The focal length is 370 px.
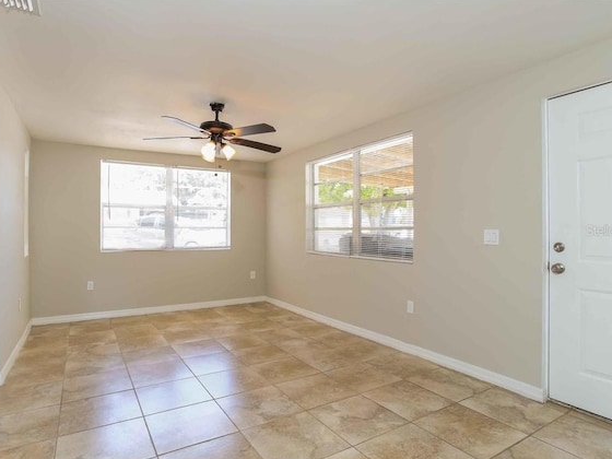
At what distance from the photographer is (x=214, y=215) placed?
5.99m

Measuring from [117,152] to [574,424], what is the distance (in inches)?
225

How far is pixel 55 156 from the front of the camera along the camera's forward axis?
483 centimetres

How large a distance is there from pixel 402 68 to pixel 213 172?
3.92 m

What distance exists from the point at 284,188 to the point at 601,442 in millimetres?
4562

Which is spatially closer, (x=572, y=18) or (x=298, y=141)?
(x=572, y=18)

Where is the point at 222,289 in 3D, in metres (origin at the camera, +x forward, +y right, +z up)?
(5.96, -1.35, -0.96)

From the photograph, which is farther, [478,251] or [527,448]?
[478,251]

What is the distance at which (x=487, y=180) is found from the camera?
3.06 m

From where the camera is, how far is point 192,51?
8.05 feet

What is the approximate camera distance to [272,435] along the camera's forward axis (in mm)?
2213

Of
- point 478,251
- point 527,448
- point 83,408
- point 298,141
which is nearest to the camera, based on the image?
point 527,448

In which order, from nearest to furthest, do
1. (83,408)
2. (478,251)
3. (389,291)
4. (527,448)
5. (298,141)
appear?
(527,448)
(83,408)
(478,251)
(389,291)
(298,141)

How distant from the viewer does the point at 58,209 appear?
191 inches

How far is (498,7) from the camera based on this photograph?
6.67 ft

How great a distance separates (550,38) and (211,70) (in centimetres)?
227

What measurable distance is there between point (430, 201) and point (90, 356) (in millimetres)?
3605

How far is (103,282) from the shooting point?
5.11 meters

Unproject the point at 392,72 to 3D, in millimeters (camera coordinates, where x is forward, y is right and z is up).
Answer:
(2833, 659, 1191)

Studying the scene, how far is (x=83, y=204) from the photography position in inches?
197

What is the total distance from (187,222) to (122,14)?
3.96 metres

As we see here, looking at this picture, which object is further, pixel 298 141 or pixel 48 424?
pixel 298 141

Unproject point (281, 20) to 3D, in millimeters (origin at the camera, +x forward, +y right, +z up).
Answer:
(2112, -141, 1194)
